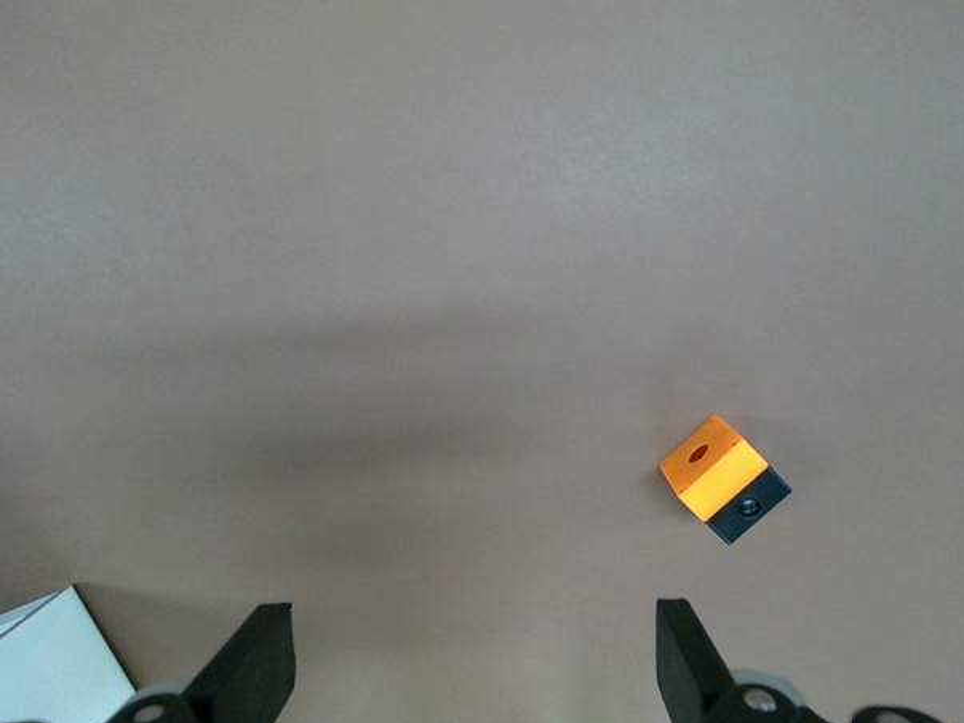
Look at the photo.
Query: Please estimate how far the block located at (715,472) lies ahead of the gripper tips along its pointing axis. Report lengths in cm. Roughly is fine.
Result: I'd say 34 cm.
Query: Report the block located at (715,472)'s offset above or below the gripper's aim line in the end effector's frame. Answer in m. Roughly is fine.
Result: Move 0.05 m down.
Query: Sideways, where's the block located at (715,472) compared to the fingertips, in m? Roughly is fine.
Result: Best guess: 0.18 m to the right.
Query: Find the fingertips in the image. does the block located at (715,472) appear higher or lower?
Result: The block located at (715,472) is higher in the image.
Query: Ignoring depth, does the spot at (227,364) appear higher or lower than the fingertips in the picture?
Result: The spot at (227,364) is higher in the picture.
